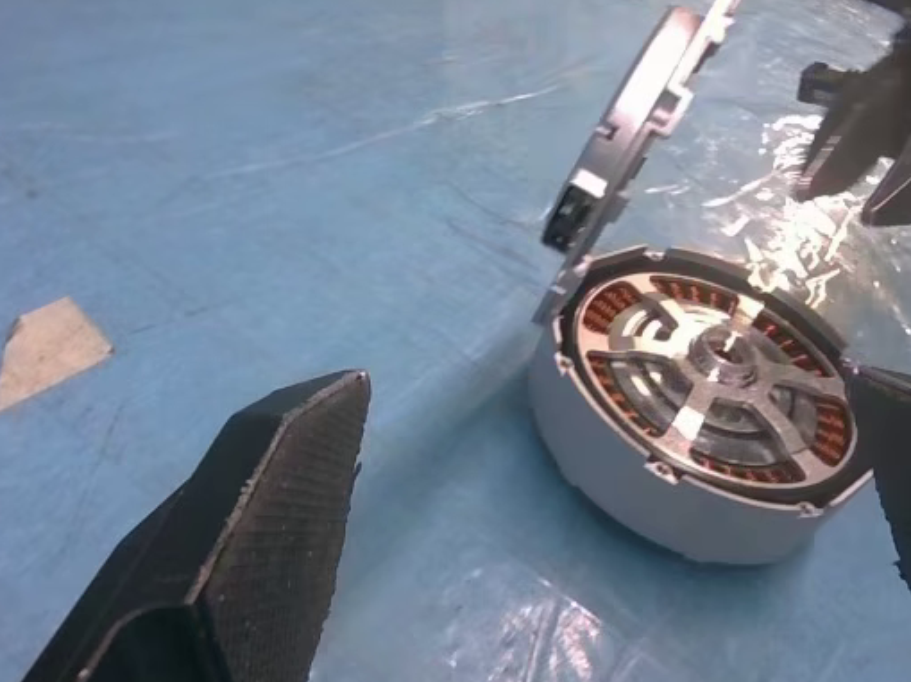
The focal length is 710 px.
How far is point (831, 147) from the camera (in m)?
0.198
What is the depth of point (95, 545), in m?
0.133
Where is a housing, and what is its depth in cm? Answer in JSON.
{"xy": [654, 491], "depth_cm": 15.0}
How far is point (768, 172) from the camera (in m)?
0.349
